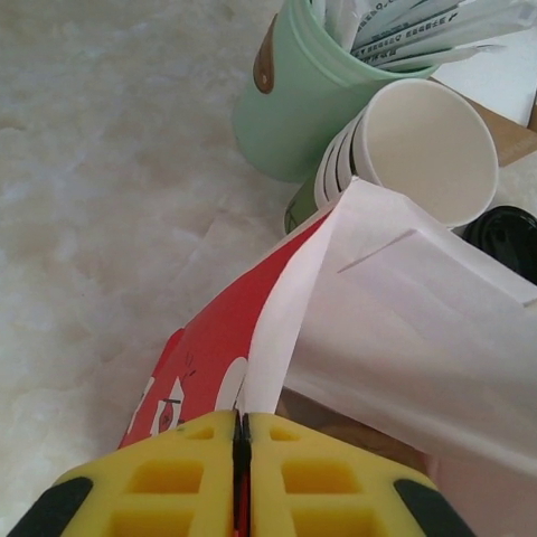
If you packed items into a bag while scanning the picture left to right, would the black lid located at (x=509, y=234) go in after the cup located at (x=308, y=86)?
yes
Would a sideways shift to the camera's right take the gripper toward or away from the cup located at (x=308, y=86)?
toward
Cutting away the image from the top down, is the cup located at (x=308, y=86) gone before the black lid located at (x=509, y=234)?
yes
